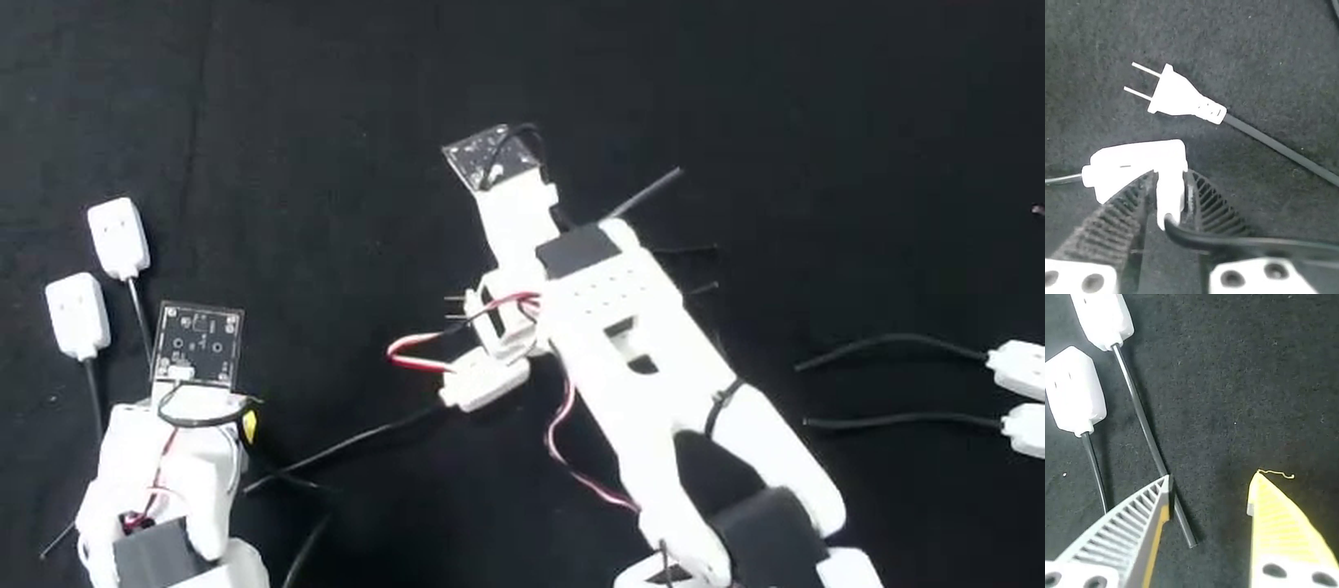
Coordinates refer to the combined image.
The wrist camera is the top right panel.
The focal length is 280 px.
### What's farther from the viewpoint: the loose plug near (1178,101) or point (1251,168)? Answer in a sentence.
Measured from the camera, the farther of the loose plug near (1178,101) and point (1251,168) is point (1251,168).

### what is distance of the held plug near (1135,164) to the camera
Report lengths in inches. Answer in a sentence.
The camera sees the held plug near (1135,164) at a depth of 5.6 in.

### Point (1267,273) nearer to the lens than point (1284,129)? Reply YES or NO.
YES

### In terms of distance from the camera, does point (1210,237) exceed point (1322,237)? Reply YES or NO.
NO

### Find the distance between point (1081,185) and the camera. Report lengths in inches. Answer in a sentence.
Measured from the camera, point (1081,185) is 6.4 in away.

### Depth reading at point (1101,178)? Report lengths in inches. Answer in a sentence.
The distance between the camera and point (1101,178) comes out to 5.7 in.

